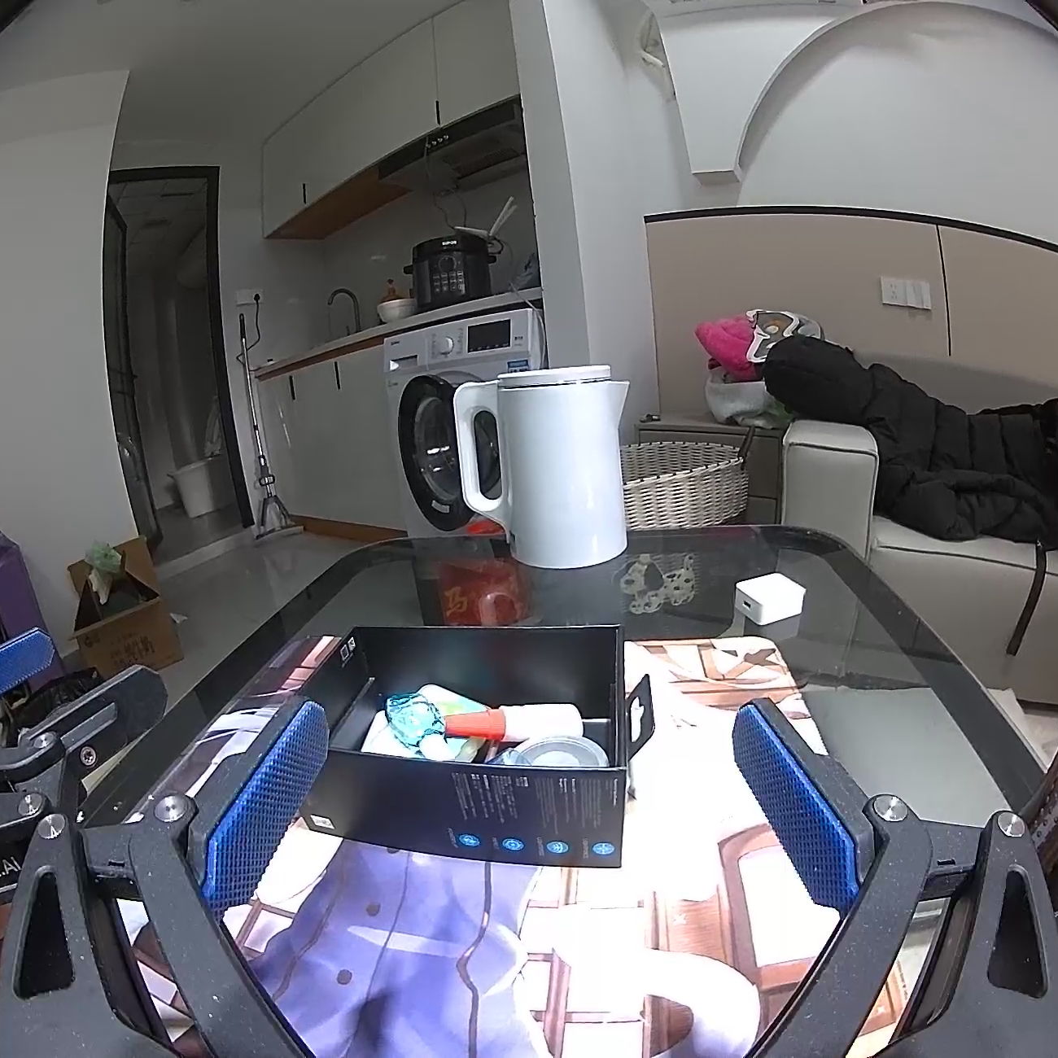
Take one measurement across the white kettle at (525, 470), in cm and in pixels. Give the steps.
Physical size ≈ 19.5 cm
Edges: (460, 476), (619, 463)
Apparent size = √((619 − 460)² + (476 − 463)²) = 160 px
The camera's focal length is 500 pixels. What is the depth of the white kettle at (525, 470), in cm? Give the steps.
Distance from the camera = focal length × physical size ÷ apparent size = 500 × 19.5 ÷ 160 = 60.9 cm
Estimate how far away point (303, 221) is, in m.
1.97
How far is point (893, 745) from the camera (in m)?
0.25
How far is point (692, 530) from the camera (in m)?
0.65
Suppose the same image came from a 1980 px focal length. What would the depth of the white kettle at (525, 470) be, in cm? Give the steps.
Distance from the camera = focal length × physical size ÷ apparent size = 1980 × 19.5 ÷ 160 = 241.3 cm
